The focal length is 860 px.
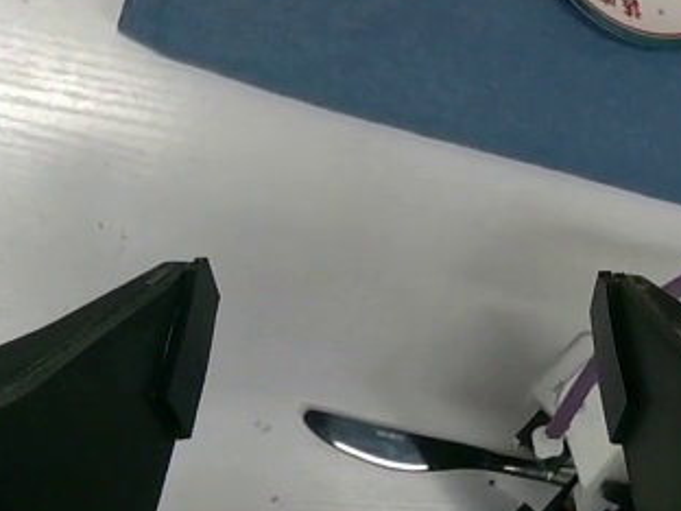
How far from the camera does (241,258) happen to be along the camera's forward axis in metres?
0.45

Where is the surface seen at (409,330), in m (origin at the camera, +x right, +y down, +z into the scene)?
(0.039, 0.041, 0.475)

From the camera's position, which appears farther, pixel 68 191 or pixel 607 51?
pixel 607 51

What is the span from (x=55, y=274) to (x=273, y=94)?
0.445ft

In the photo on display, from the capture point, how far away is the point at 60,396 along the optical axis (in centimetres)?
10.3

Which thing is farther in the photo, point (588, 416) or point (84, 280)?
point (84, 280)

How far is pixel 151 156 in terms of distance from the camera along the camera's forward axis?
42.7cm

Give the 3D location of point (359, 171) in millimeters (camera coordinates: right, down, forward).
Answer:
(10, -45, 456)

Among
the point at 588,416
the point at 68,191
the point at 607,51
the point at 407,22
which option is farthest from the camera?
the point at 607,51

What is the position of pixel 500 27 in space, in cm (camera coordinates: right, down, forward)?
(8.9, -12.7, 46.2)

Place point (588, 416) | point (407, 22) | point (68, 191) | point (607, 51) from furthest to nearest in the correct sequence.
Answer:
point (607, 51), point (407, 22), point (68, 191), point (588, 416)

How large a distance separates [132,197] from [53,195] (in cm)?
3.5

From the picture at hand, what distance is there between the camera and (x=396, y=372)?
0.48 metres

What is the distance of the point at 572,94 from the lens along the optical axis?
479mm

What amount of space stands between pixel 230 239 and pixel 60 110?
101 millimetres

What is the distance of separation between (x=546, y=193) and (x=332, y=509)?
0.696 feet

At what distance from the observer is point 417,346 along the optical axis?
47.8cm

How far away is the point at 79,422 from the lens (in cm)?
10.9

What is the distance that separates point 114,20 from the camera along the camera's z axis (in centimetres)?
41.4

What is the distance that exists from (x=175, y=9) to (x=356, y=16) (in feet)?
0.30

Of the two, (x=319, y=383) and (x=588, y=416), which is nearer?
(x=588, y=416)

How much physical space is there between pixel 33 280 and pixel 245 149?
0.383 ft

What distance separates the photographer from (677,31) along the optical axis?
48.7 cm
